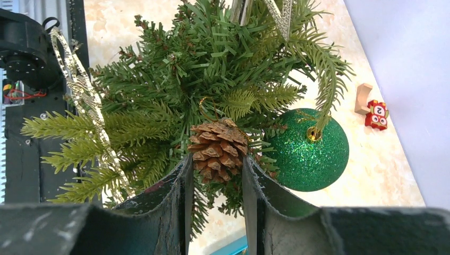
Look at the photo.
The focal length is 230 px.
**Question:** Within the frame, could more equal-width items be lined up side by side to the right of the green ball than to its left?
**Answer:** No.

**Question:** If x runs from the photo's left edge rightward, is the pine cone's x minus the green ball's x positive?
**Answer:** No.

